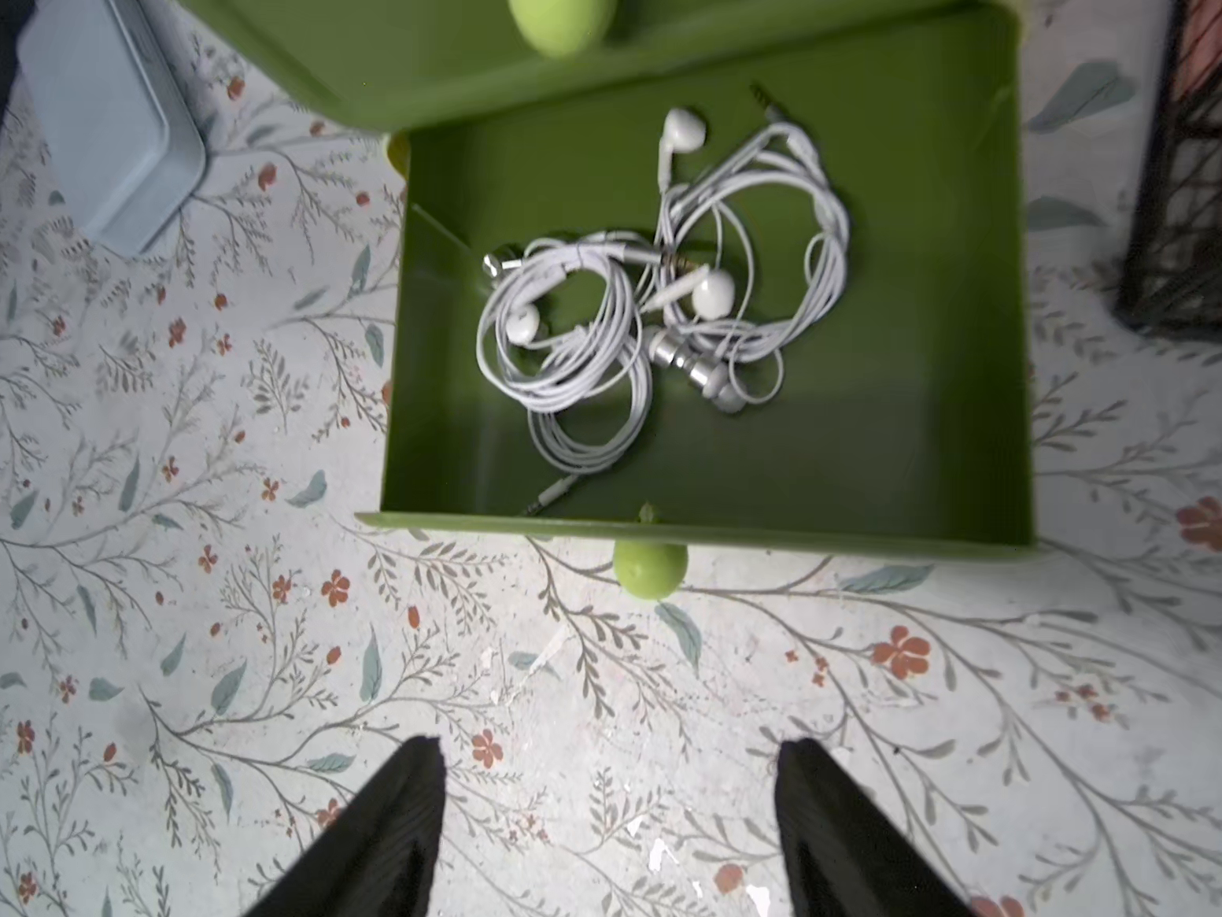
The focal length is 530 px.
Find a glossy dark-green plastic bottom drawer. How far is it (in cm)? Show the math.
Position in the image: (882, 460)
Endpoints: (399, 298), (1021, 278)
Span in the image = √((1021 - 399)² + (298 - 278)²) = 622 px
Real span ≈ 20.0 cm
Depth = focal length × real span / span in the image = 530 × 20.0 / 622 = 17.0 cm
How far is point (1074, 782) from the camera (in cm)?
15.6
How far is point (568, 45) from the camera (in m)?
0.114
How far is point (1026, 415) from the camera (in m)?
0.127
